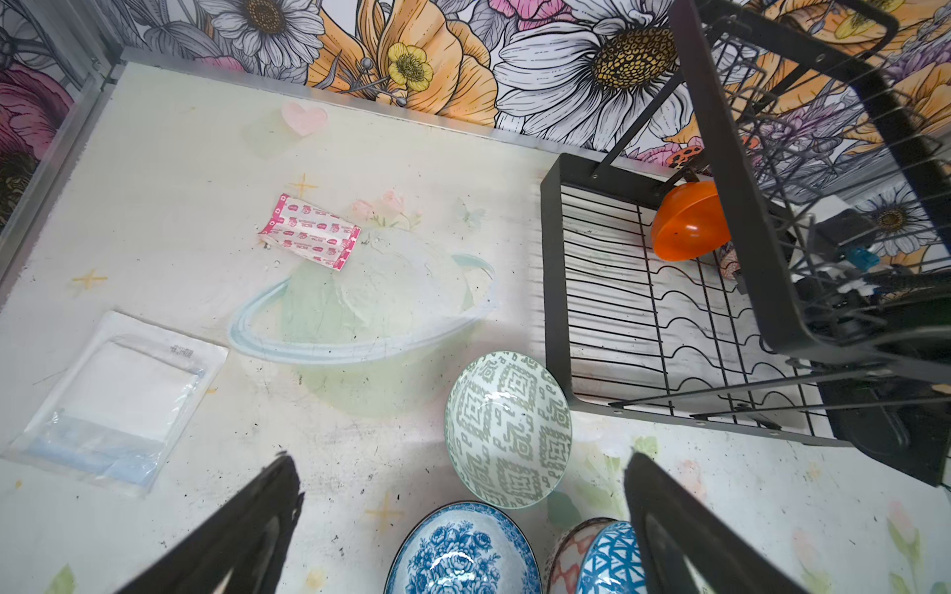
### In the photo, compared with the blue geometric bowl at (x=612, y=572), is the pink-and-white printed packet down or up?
Up

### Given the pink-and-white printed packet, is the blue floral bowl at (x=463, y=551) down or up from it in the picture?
Down

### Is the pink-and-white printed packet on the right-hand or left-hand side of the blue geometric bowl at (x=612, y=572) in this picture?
Left

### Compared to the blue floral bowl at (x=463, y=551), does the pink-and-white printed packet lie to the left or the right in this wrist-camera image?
Left

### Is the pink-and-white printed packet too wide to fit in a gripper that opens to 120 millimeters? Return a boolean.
False

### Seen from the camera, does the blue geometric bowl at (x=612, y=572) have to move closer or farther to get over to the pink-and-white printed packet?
Farther

